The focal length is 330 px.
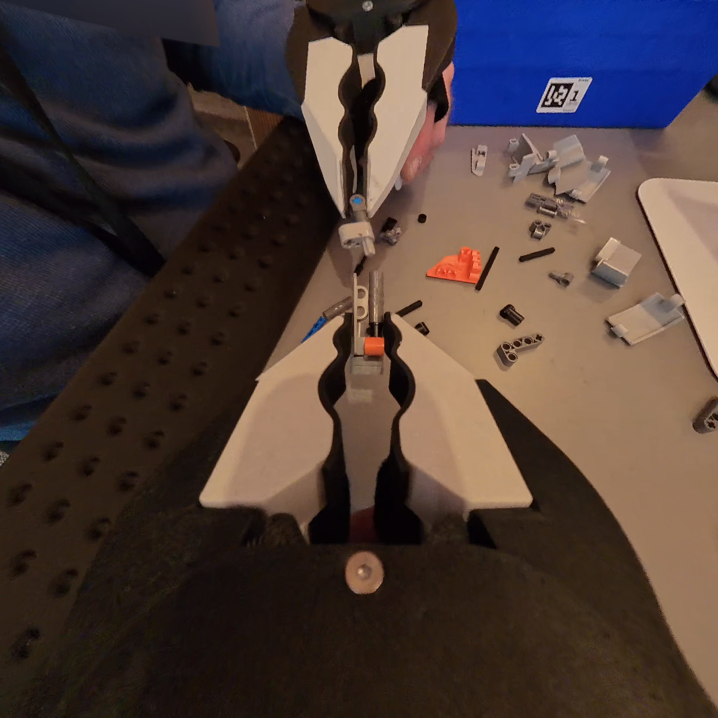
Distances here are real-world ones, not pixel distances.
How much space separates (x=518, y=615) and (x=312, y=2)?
0.27 meters

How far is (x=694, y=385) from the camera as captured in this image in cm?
20.6

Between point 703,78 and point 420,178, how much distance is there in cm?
27.9

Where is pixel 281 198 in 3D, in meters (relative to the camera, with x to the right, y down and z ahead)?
(-0.061, -0.129, 0.259)

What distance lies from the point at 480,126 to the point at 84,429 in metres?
0.43

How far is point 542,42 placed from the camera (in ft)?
0.87

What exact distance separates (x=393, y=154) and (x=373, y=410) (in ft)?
0.46

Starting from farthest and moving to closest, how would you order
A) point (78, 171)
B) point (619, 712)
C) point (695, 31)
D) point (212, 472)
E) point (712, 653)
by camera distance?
point (695, 31) > point (78, 171) > point (712, 653) > point (212, 472) > point (619, 712)

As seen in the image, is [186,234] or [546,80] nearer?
[186,234]

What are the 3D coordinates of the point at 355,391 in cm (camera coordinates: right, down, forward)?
(-0.1, 2.0, 20.9)

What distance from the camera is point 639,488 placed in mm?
180

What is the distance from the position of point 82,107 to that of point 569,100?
0.41 meters

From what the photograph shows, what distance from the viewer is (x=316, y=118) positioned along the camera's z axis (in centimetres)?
15.8

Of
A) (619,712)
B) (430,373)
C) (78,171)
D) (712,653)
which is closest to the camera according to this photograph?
(619,712)

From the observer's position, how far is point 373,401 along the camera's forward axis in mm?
206

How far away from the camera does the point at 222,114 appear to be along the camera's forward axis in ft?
5.63

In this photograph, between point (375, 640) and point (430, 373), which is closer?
point (375, 640)

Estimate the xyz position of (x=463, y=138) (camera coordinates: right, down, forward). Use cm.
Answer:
(11.0, -23.1, 32.8)

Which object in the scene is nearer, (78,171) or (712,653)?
(712,653)

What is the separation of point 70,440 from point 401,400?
182 mm

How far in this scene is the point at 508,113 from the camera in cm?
32.2

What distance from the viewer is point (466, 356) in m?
0.22

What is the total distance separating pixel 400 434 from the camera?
78 mm
